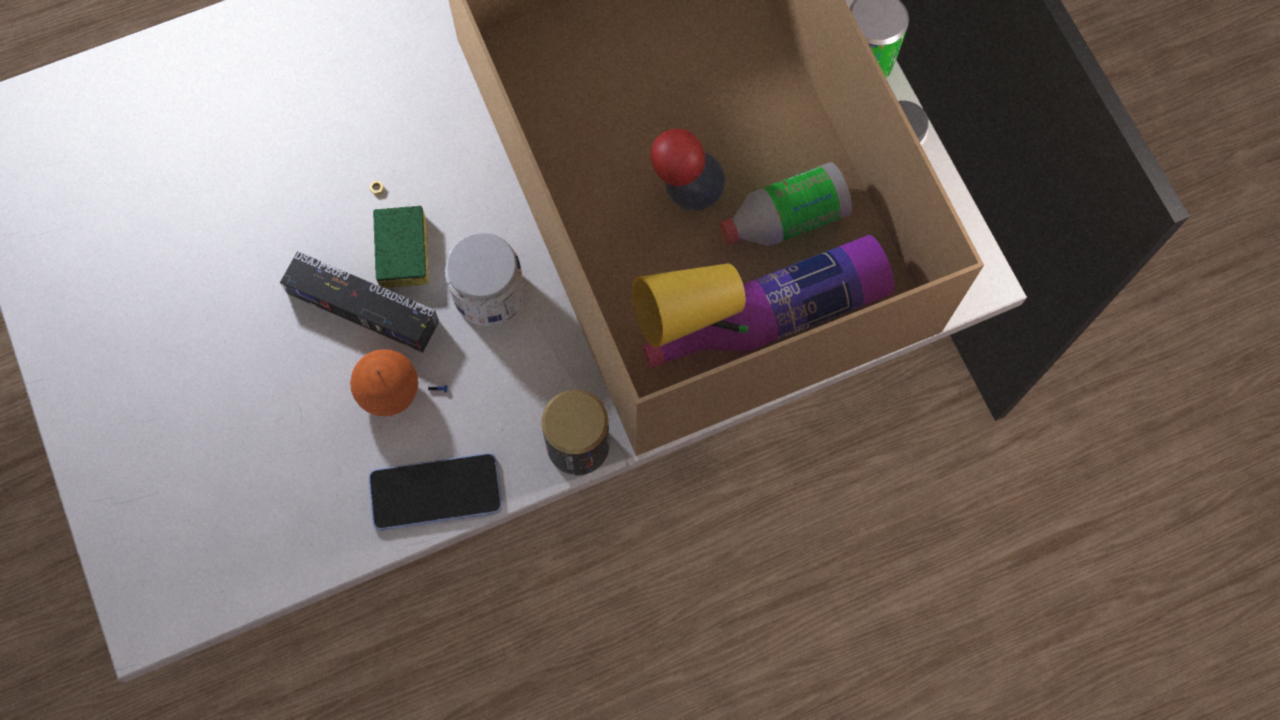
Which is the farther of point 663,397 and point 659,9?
point 659,9

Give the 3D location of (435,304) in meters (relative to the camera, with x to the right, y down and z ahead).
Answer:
(-0.248, -0.067, 1.741)

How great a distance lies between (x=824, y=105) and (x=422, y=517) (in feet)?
2.354

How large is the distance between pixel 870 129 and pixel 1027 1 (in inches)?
11.73

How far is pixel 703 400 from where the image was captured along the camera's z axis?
1.570 m

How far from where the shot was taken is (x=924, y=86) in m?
2.212

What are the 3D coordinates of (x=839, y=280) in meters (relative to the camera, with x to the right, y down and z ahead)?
(0.232, -0.092, 1.669)

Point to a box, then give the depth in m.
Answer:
(360, 301), 1.698 m

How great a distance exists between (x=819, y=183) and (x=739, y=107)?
0.579 ft

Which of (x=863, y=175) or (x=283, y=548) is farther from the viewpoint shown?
(x=863, y=175)

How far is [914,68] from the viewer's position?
222.1cm

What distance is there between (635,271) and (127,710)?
121.9 cm

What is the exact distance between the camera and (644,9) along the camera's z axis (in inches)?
73.36

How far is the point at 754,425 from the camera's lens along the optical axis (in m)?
2.487

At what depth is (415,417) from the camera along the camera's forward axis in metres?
1.697

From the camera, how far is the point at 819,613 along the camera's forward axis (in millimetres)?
2389

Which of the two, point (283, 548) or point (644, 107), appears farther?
point (644, 107)

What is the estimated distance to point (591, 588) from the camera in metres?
2.399

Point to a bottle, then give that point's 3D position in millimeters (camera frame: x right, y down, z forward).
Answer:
[790,207], at (179, -181, 1706)
